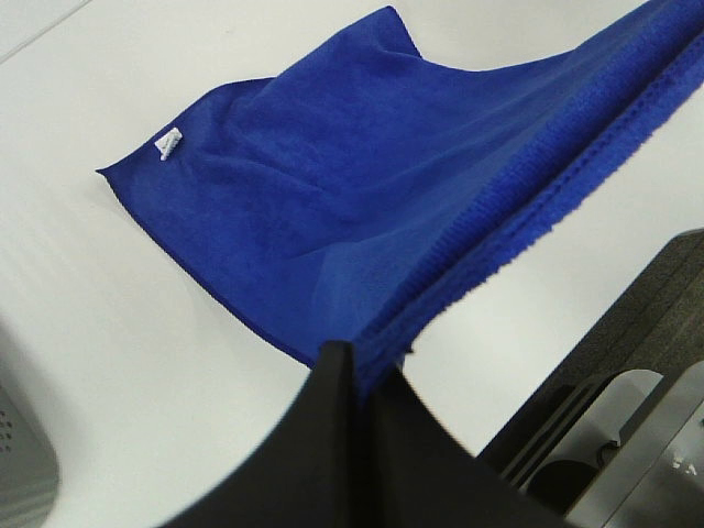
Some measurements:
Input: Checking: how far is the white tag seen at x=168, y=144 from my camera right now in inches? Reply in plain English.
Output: From the viewpoint of this photo, the white tag seen at x=168, y=144 is 20.0 inches away.
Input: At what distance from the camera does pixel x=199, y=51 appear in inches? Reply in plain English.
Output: Seen from the camera, pixel x=199, y=51 lies at a depth of 21.4 inches.
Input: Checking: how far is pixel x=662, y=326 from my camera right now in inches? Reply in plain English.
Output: Relative to the camera, pixel x=662, y=326 sits at a depth of 49.1 inches.
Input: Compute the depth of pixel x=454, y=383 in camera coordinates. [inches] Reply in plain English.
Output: From the look of it, pixel x=454, y=383 is 17.8 inches from the camera.
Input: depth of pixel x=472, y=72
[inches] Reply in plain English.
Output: The depth of pixel x=472, y=72 is 20.7 inches.
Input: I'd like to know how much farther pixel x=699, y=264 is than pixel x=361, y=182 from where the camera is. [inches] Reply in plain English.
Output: The front-to-back separation from pixel x=361, y=182 back to pixel x=699, y=264 is 31.6 inches.
